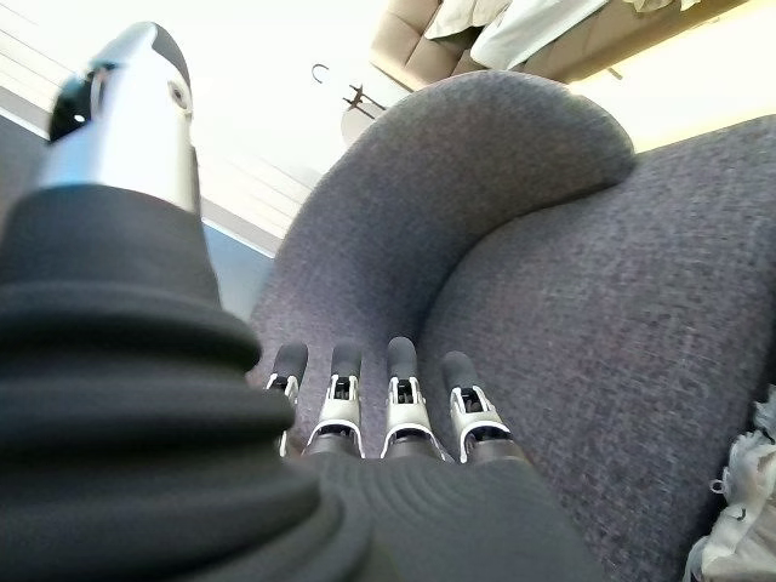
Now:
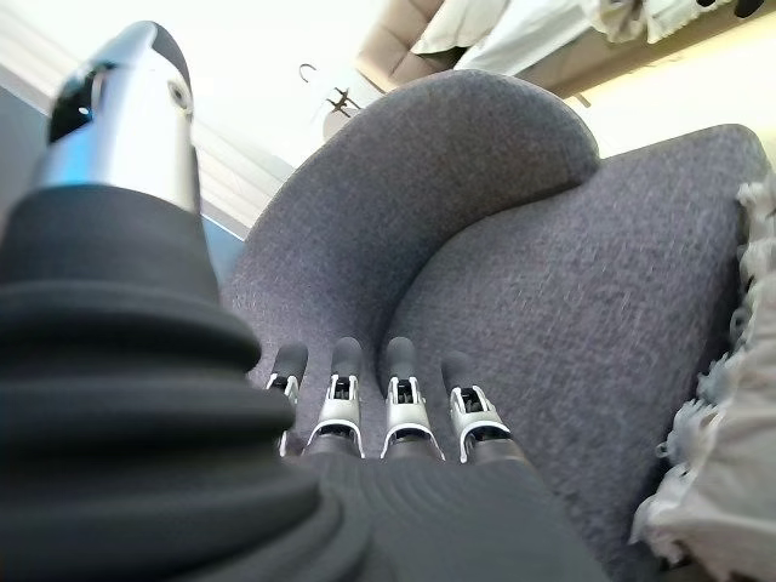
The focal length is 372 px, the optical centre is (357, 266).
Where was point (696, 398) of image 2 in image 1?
[754, 428]
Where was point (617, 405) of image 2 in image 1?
[667, 442]
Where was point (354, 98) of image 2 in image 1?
[369, 93]
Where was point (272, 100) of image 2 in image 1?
[288, 104]
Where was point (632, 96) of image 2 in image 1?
[670, 64]
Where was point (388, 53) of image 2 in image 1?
[401, 41]
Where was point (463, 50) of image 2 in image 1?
[479, 29]
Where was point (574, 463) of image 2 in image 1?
[620, 503]
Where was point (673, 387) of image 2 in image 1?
[728, 419]
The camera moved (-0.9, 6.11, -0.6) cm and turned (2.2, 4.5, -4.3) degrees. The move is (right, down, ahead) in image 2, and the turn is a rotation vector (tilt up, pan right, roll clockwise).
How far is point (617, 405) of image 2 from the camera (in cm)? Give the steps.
Match in image 1: (667, 442)
Lens distortion: small
Corrected for the turn = (667, 442) rotated by (-2.2, -4.5, 4.3) degrees = (612, 470)
Shift in y = 470 - 405 = 65 px
Pixels from centre = 470 - 266 = 204 px
Depth = (focal length * move down - pixels from centre * move ahead) / shift = (372 * 6.11 - 204 * (-0.6)) / 65 = (2272.92 - (-122.4)) / 65 = 2395.32 / 65 = 36.9 cm
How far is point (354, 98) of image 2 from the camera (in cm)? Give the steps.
Match in image 1: (369, 93)
Lens distortion: small
Corrected for the turn = (369, 93) rotated by (-2.2, -4.5, 4.3) degrees = (352, 110)
Shift in y = 110 - 98 = 12 px
Pixels from centre = 110 - 266 = -156 px
Depth = (focal length * move down - pixels from centre * move ahead) / shift = (372 * 6.11 - (-156) * (-0.6)) / 12 = (2272.92 - 93.6) / 12 = 2179.32 / 12 = 181.6 cm
